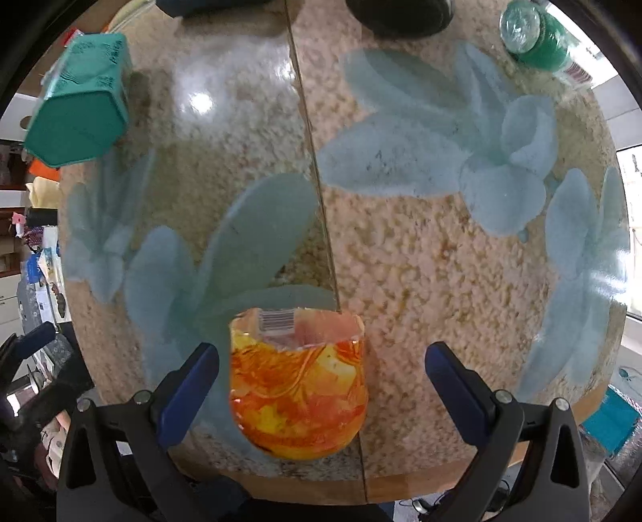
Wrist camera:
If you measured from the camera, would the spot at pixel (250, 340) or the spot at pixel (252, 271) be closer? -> Of the spot at pixel (250, 340) and the spot at pixel (252, 271), the one in front from the camera's view is the spot at pixel (250, 340).
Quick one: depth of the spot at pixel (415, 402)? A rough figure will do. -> The z-distance from the camera to the spot at pixel (415, 402) is 5 inches.
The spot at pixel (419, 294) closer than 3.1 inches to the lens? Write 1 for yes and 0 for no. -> 0
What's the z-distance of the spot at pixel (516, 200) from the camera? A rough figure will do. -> The picture puts the spot at pixel (516, 200) at a depth of 4 inches.
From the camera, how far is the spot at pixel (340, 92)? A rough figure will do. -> The z-distance from the camera to the spot at pixel (340, 92) is 5 inches.
